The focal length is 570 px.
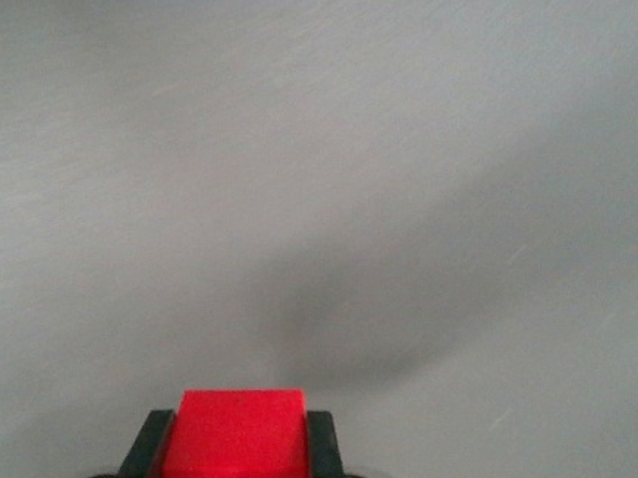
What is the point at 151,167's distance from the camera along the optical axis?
0.19 metres

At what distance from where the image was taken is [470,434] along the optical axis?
229 millimetres

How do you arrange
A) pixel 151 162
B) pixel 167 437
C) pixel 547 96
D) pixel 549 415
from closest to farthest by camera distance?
pixel 167 437, pixel 151 162, pixel 547 96, pixel 549 415

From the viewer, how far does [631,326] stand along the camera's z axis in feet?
0.76

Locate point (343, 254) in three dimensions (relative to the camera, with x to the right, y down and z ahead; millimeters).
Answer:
(9, 6, 207)

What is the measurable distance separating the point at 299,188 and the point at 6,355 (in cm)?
12.0

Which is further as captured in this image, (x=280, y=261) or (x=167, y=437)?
(x=280, y=261)

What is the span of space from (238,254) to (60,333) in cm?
6.9

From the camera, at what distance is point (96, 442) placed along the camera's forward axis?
0.20 meters

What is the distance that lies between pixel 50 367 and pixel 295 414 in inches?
3.94

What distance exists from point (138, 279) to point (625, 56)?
190mm

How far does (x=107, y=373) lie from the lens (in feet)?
0.65

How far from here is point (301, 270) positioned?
8.07 inches

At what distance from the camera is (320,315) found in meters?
0.21

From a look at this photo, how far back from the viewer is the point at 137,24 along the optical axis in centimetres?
18.1

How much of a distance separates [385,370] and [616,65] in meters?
0.14

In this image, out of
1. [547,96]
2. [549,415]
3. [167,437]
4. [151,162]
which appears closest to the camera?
[167,437]

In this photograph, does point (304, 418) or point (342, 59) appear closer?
point (304, 418)

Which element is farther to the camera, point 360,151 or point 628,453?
point 628,453

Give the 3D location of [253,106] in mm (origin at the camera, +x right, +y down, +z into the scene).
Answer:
(-23, -45, 192)

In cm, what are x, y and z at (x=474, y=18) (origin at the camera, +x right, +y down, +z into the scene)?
(5.3, -7.5, 20.0)

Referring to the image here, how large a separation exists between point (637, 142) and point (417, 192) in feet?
0.28

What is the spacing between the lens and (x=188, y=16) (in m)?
0.18
